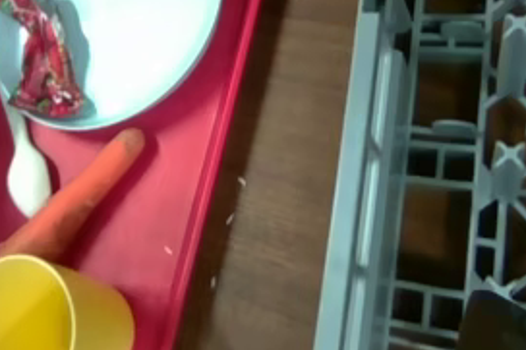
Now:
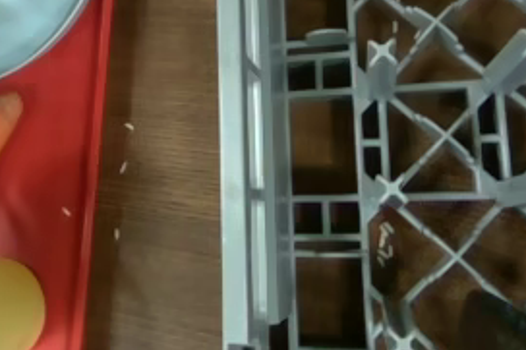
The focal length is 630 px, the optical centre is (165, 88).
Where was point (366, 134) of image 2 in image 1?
[482, 232]
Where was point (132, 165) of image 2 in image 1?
[239, 218]
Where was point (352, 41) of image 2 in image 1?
[480, 137]
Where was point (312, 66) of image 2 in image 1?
[434, 154]
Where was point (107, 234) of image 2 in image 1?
[204, 281]
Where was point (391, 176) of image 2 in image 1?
[503, 281]
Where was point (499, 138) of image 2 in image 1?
out of view
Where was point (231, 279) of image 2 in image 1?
[323, 348]
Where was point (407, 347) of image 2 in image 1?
out of view
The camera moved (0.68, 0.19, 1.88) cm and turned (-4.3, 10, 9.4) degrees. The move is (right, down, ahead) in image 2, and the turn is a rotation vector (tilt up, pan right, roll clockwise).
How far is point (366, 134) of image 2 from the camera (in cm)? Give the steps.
In image 1: (482, 232)
Lens distortion: small
With the camera's turn undone = (482, 232) rotated by (4.3, -10, -9.4) degrees = (365, 134)
Parallax in x = 365 − 366 = -1 px, too small to triangulate
Depth by eye ≈ 30.8 cm
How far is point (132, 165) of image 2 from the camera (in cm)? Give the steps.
In image 1: (239, 218)
Lens distortion: small
With the camera's turn undone = (239, 218) rotated by (4.3, -10, -9.4) degrees = (145, 164)
Parallax in x = 145 − 132 = 13 px
Pixels from centre = 145 − 165 = -20 px
Depth = (focal length × move right − pixels from centre × move ahead) ÷ parallax = (630 × 0.68 − (-20) × 1.88) ÷ 13 = (428.4 − (-37.6)) ÷ 13 = 466 ÷ 13 = 35.8 cm
